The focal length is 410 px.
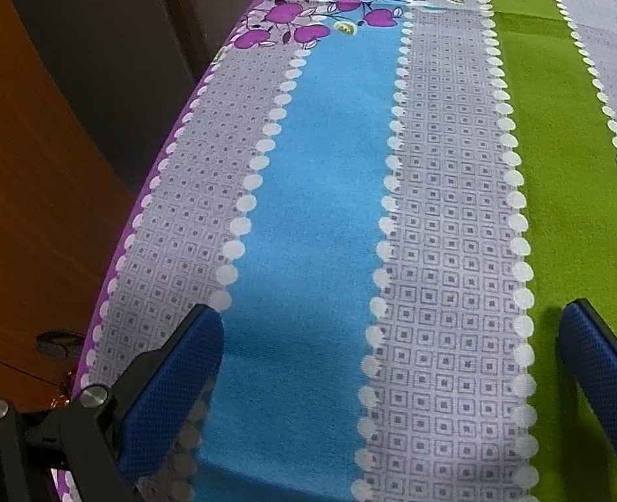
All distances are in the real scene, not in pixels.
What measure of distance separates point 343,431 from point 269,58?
165 mm

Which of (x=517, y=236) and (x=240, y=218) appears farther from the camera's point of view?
(x=240, y=218)

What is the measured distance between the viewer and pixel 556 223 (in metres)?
0.116

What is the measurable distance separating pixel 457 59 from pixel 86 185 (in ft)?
2.067

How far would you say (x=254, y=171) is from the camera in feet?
0.484

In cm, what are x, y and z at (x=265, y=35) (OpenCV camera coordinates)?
(-2.7, -11.2, 19.3)

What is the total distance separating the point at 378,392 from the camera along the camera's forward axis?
10.4cm

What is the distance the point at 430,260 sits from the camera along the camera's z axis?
0.389 ft

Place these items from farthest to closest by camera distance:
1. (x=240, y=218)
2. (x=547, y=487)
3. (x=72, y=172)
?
(x=72, y=172) > (x=240, y=218) > (x=547, y=487)

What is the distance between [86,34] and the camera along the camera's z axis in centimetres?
51.4

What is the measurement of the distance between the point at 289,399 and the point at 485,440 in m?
0.054

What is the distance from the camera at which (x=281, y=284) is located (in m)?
0.124

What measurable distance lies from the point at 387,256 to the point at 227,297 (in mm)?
51

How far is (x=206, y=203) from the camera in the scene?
14.5 cm

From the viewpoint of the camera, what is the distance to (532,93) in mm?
144

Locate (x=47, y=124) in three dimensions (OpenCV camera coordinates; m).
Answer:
(-0.416, -0.173, 0.511)

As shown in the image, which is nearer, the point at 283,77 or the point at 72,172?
the point at 283,77

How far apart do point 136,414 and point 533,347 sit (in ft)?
0.336

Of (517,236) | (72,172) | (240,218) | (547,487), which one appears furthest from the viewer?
(72,172)

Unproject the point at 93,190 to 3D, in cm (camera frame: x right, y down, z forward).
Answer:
(-37.5, -8.9, 62.4)

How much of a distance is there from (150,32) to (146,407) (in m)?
0.564

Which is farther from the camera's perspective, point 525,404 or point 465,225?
point 465,225

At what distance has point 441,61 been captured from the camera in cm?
16.2
